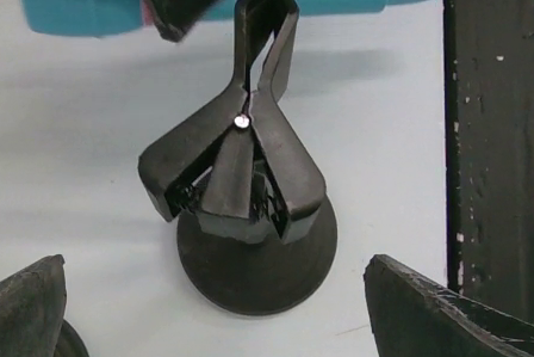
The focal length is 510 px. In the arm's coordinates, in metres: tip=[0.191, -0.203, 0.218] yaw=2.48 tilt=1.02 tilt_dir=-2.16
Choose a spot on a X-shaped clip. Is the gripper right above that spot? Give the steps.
X-shaped clip: at (228, 170)
Going straight down, the gripper lands at: (252, 277)
Gap right in the picture: about 0.006 m (measured in the arm's xy plane; from this camera angle, the point appears left of the landing spot)
Gap up in the picture: about 0.027 m
Picture right, in the arm's axes = (cos(yaw), sin(yaw)) = (cos(2.48), sin(2.48)) = (-0.789, 0.614)
Picture up, in the arm's axes = (-sin(yaw), cos(yaw)) = (-0.614, -0.789)
Move = gap right * picture right + gap up * picture up = 0.006 * (-0.789, 0.614) + 0.027 * (-0.614, -0.789) = (-0.021, -0.018) m
Target = tip + move = (0.191, -0.203) + (-0.021, -0.018) = (0.170, -0.221) m
Distance to move = sqrt((-0.021)^2 + (-0.018)^2) = 0.028 m
Lined up (within 0.02 m)? 0.028 >= 0.02, so no
